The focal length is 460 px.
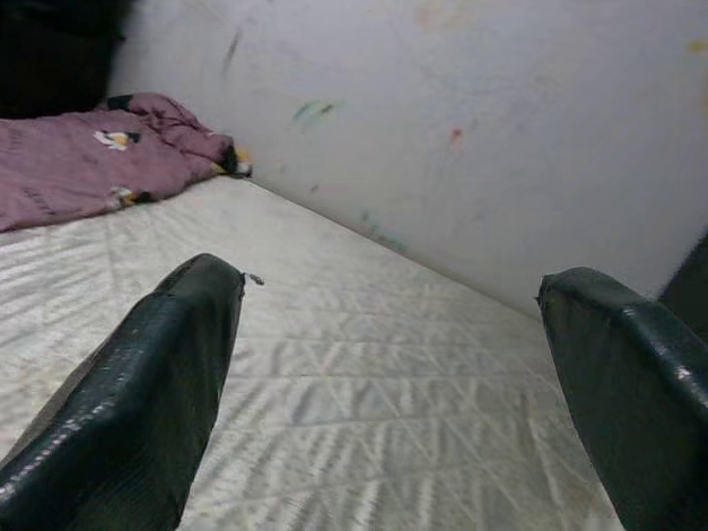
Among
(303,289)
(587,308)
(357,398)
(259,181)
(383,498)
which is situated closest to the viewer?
(587,308)

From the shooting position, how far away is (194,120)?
139.6 cm

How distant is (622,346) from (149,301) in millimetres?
74

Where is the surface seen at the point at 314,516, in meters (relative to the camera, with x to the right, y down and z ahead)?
(-0.043, 0.273, 0.506)

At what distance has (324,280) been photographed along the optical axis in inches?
40.13

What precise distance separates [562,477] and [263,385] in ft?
1.639

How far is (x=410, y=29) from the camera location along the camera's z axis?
1215 mm

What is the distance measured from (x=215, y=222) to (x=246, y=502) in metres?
0.706

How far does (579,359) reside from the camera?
0.289 feet

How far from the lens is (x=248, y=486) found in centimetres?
50.8

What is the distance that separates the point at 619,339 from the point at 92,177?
109.0 cm

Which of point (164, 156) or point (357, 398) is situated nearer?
point (357, 398)

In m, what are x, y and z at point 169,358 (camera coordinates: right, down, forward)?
(-0.025, 0.013, 0.064)

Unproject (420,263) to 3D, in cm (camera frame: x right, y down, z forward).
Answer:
(19.9, -0.5, 137.7)

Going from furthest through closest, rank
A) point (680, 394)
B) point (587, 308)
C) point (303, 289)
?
point (303, 289) > point (587, 308) > point (680, 394)

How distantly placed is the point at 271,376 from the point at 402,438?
8.27 inches

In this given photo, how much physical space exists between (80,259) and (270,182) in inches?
29.14

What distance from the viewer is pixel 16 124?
104.2cm

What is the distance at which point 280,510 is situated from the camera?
1.636ft

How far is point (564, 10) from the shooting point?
3.672 ft

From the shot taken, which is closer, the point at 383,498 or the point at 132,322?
the point at 132,322

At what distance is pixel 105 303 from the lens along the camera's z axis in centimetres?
68.0

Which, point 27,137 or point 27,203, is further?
point 27,137
